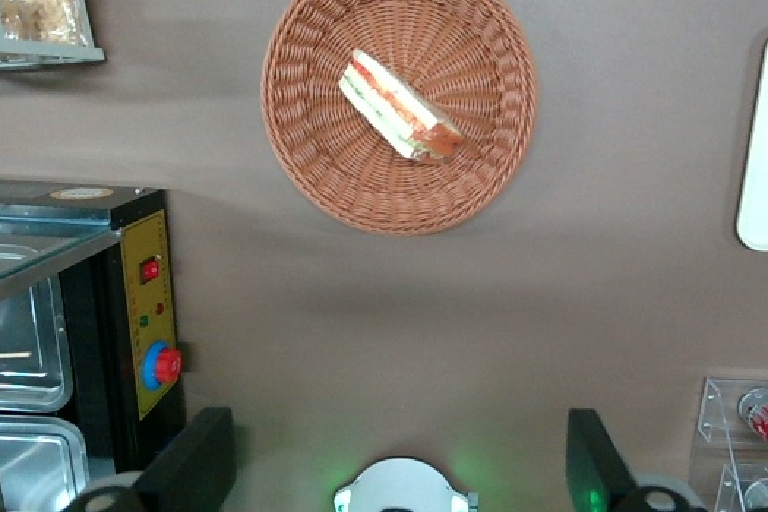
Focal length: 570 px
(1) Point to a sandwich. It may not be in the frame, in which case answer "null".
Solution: (401, 106)
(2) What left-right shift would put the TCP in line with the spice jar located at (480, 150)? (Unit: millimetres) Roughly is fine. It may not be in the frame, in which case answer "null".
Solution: null
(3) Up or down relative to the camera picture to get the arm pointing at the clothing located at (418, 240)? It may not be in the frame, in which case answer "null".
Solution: null
